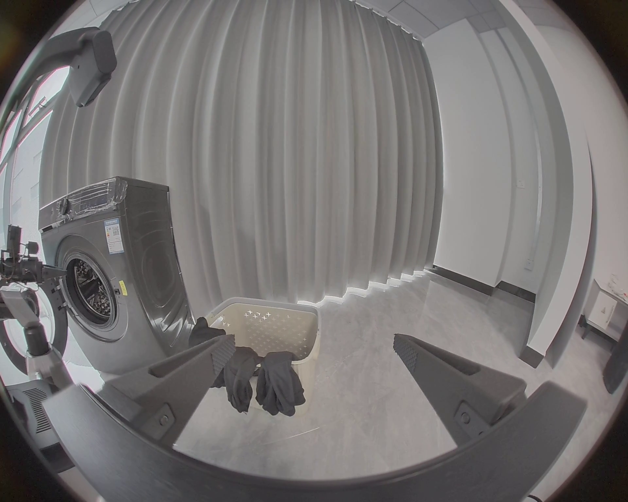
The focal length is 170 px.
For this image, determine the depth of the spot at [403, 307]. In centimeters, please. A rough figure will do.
112 centimetres
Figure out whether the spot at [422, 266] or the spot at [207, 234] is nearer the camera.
The spot at [207, 234]
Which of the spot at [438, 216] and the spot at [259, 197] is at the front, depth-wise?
The spot at [259, 197]
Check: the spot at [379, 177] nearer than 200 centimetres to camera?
Yes
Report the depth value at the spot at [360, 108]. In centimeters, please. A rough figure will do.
96 centimetres
